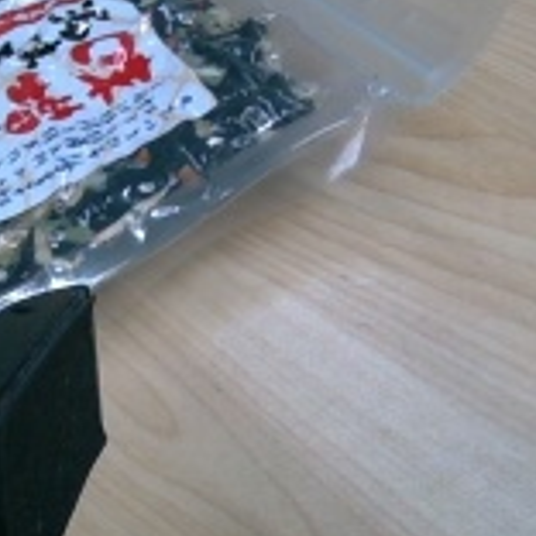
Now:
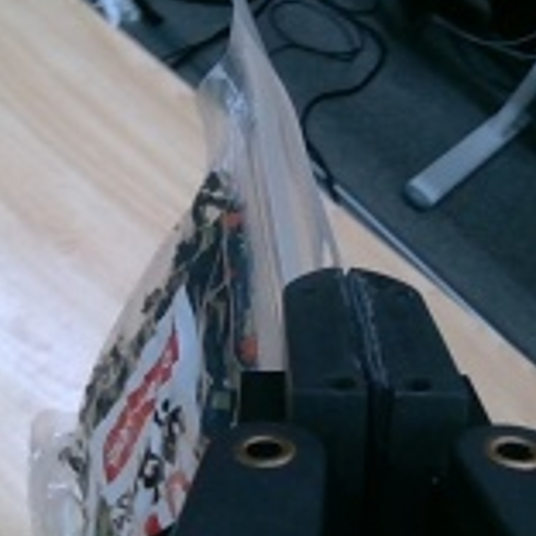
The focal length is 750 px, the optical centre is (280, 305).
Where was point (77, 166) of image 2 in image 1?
out of view
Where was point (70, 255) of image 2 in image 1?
out of view
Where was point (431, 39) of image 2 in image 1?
out of view
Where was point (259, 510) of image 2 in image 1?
on the gripper
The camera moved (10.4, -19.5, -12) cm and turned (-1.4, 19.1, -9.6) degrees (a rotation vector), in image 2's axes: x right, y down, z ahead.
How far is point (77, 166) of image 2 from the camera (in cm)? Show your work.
Same point in image 1: out of view, so can't triangulate
Depth by eye ~ 50.1 cm
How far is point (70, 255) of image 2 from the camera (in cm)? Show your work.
Same point in image 1: out of view, so can't triangulate
Depth by eye ~ 46.1 cm
